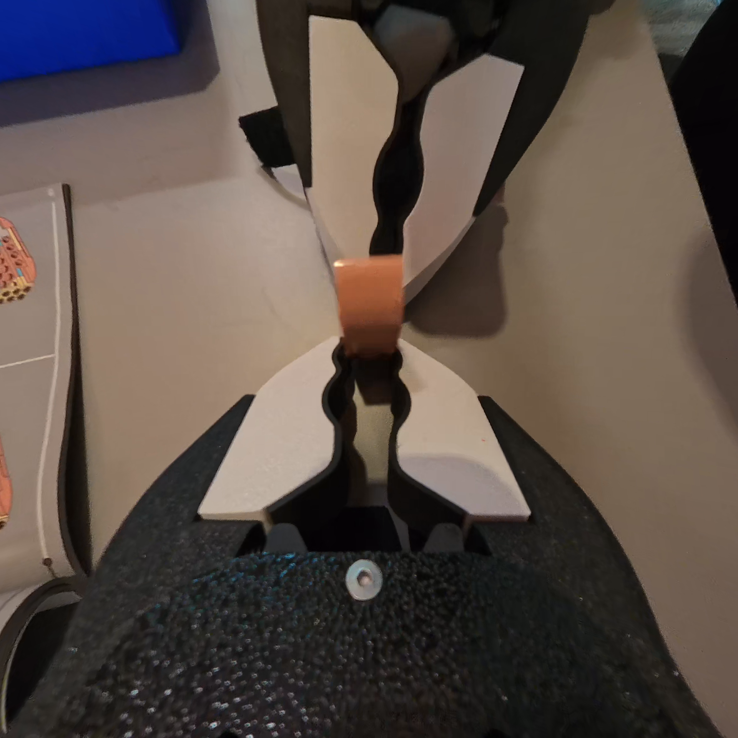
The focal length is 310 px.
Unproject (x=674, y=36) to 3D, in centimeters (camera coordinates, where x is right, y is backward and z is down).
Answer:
(120.3, -122.1, -131.2)

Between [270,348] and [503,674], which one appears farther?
[270,348]

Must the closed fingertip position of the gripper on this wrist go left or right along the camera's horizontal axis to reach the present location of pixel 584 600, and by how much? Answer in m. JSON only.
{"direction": "right", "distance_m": 0.035}

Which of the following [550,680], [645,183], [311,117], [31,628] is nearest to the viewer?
[550,680]

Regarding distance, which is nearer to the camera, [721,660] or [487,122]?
[487,122]

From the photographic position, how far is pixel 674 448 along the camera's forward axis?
138 mm

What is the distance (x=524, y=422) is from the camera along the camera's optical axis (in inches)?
5.49

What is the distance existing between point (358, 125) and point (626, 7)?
245 mm

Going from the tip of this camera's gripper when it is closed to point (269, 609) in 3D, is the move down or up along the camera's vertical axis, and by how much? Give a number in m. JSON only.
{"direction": "down", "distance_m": 0.047}

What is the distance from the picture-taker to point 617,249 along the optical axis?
15.9 centimetres

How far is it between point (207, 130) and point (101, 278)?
0.321ft

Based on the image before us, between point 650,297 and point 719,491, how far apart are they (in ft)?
0.301

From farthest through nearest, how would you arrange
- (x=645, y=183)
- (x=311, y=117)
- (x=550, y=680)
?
(x=645, y=183) → (x=311, y=117) → (x=550, y=680)

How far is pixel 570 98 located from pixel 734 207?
4.13 inches

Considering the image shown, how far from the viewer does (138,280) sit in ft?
0.494

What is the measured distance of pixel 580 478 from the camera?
0.135m

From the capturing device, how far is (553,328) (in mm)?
149

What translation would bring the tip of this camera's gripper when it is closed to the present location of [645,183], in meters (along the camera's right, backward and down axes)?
(0.151, -0.026, -0.090)

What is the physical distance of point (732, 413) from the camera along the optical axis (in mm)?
142

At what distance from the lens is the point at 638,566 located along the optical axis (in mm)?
127

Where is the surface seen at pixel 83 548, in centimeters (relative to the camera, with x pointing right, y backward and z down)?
(-11.5, -12.5, 7.2)

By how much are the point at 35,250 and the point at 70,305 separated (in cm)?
3.7

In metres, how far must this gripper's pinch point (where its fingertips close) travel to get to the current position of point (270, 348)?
0.046

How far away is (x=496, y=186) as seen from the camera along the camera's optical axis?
0.107 m

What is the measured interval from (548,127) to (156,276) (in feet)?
0.741

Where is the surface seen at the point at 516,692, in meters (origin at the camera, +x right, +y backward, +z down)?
(0.018, -0.039, 0.040)
